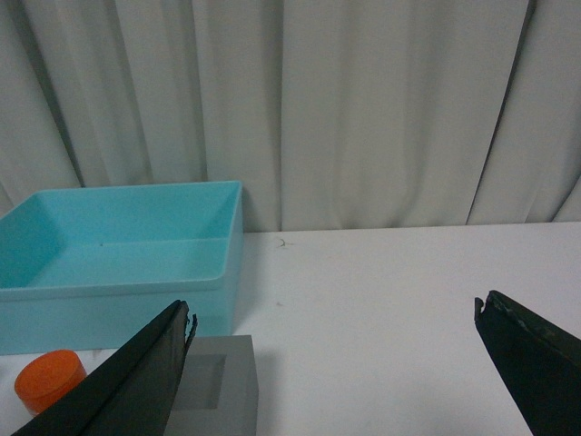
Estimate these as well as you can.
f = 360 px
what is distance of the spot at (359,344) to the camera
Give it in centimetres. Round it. 41
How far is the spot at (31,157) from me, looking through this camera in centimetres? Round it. 53
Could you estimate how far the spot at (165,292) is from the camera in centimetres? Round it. 36
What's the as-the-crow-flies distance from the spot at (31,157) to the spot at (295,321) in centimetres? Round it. 46
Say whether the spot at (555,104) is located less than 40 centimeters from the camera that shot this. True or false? false
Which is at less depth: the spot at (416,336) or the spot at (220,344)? spot at (220,344)
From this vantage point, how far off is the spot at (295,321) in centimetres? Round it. 45
